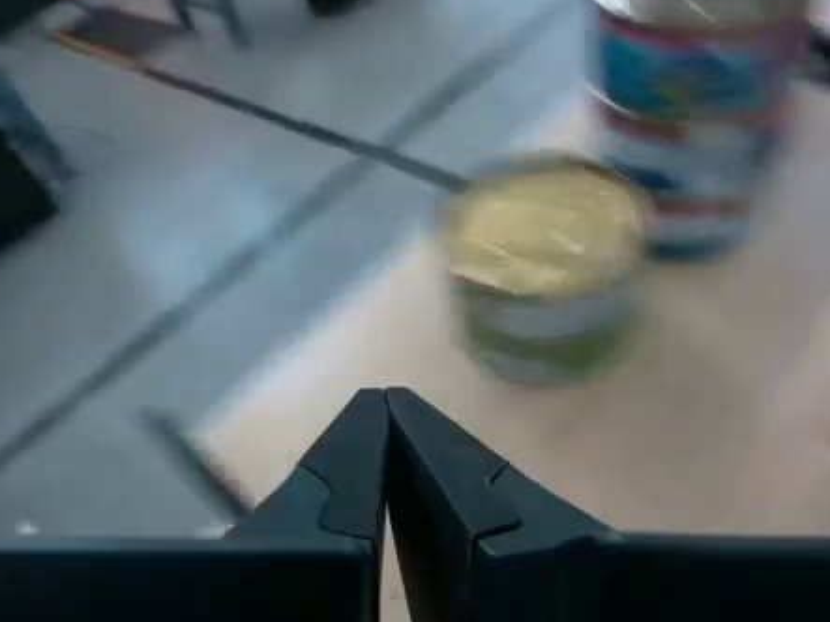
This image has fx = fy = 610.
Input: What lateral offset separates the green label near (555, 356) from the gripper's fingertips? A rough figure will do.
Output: 13cm right, approximately.
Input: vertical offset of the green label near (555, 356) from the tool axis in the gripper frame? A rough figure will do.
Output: You'd move 10cm down.
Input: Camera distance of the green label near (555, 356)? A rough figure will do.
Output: That's 38cm.
